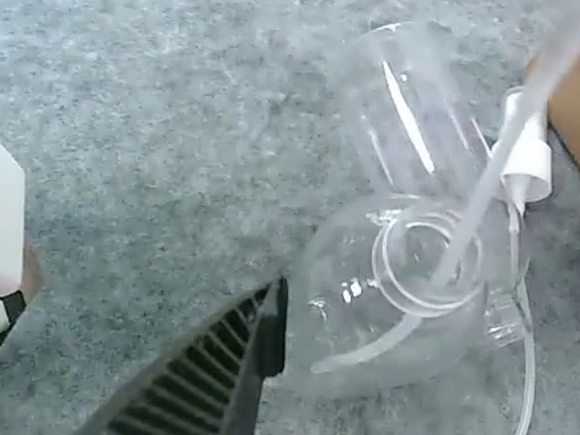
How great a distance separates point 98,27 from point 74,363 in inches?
5.10

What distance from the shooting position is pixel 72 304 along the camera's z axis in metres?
0.207

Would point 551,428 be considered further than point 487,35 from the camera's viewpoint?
No

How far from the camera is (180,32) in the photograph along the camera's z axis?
0.808 ft

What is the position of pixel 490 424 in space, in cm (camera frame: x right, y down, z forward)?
(6.7, 7.0, 19.8)

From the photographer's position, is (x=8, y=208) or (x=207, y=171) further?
(x=207, y=171)

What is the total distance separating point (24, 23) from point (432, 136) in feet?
0.542

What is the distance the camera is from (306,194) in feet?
0.735

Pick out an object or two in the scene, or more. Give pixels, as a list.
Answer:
- thin dip tube (498, 166)
- uncapped clear bottle (376, 324)

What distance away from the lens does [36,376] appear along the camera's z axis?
0.198 m

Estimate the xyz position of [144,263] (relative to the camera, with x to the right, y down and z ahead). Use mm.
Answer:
(-49, 16, 213)

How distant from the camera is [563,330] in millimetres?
211

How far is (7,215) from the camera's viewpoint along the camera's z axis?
0.171 m

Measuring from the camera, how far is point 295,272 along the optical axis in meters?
0.211

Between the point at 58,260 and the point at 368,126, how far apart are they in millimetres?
122

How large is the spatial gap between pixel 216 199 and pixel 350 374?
7.8cm

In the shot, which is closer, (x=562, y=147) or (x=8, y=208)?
(x=8, y=208)

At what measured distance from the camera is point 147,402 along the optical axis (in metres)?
0.096
